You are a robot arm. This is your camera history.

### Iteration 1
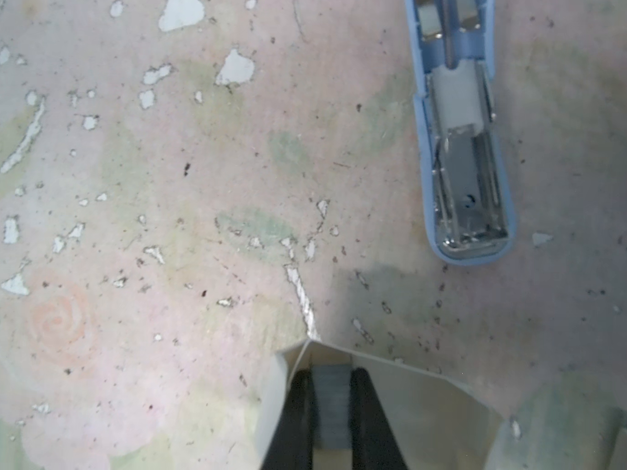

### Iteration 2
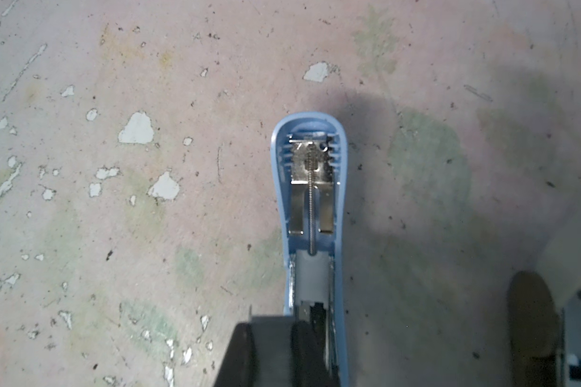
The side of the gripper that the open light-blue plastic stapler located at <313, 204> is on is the right.
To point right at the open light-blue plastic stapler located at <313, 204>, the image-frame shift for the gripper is up.
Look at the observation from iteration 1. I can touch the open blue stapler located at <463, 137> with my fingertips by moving 44 mm to the right, 63 mm up and 35 mm forward.
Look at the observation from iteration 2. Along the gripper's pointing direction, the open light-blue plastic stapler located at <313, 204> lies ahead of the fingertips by 46 mm.
